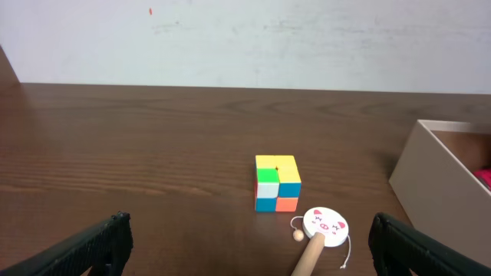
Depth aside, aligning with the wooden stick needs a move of 59mm right and 142mm down.
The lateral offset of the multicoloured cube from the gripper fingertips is 35mm right.
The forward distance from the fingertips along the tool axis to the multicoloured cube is 157mm.
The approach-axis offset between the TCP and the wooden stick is 94mm.
